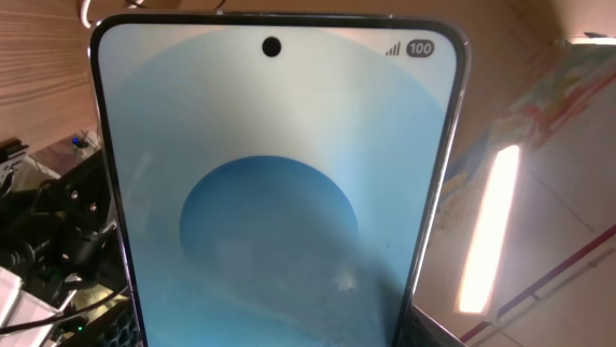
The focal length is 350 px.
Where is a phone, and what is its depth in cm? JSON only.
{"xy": [277, 114], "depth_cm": 6.6}
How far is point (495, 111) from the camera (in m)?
0.841
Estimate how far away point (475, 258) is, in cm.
191.6
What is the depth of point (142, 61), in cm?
6.3
